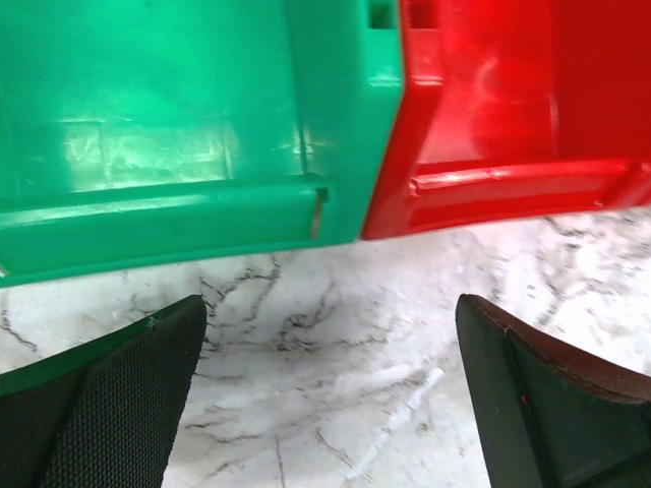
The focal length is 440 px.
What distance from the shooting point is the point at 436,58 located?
0.336 ft

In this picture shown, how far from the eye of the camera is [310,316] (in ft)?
0.598

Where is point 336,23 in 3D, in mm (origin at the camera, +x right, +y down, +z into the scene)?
(3, -57, 114)

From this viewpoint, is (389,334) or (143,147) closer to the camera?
(143,147)

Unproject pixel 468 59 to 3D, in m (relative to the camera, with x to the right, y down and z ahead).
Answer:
(0.063, -0.081, 0.190)

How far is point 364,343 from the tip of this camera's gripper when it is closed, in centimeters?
4.8

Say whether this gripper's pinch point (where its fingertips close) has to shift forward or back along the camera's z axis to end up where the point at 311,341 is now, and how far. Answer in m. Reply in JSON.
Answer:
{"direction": "forward", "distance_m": 0.034}

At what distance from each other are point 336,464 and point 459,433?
0.060 m

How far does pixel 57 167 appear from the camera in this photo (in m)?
0.156

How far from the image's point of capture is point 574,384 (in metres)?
0.072

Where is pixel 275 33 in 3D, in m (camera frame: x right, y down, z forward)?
(-0.019, -0.080, 0.169)

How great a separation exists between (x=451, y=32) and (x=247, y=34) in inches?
3.41

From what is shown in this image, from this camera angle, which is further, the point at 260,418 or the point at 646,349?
the point at 646,349

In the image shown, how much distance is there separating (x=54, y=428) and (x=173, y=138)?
0.113 meters

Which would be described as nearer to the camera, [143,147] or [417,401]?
[143,147]

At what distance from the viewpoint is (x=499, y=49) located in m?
0.192

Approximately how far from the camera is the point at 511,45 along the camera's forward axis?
0.193 m

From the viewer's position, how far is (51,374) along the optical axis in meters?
0.083

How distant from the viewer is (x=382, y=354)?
0.191 m

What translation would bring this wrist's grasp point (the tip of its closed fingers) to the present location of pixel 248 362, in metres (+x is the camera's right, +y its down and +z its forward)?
(-0.032, 0.027, 0.029)

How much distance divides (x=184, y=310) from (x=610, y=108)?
177mm

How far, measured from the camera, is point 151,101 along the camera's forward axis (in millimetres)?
161

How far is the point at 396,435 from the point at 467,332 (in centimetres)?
8.5

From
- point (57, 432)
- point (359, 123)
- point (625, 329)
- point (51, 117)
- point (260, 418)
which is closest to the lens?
point (57, 432)

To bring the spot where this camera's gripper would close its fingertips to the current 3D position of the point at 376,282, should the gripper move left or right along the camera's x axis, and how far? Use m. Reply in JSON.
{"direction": "right", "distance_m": 0.020}

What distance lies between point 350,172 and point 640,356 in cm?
20.9

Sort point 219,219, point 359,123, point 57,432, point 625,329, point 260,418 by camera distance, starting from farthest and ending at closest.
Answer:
point 625,329 → point 260,418 → point 219,219 → point 359,123 → point 57,432
